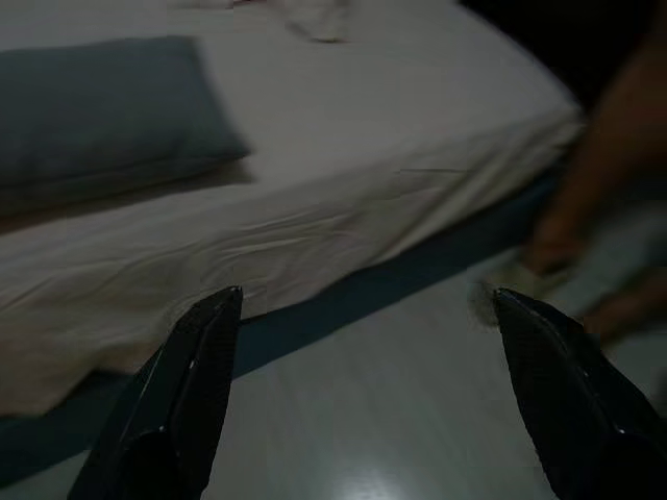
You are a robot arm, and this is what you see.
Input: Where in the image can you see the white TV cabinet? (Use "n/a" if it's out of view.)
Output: n/a
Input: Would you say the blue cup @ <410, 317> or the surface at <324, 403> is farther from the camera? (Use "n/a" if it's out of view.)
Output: n/a
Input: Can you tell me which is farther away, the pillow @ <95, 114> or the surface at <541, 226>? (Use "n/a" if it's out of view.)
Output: surface at <541, 226>
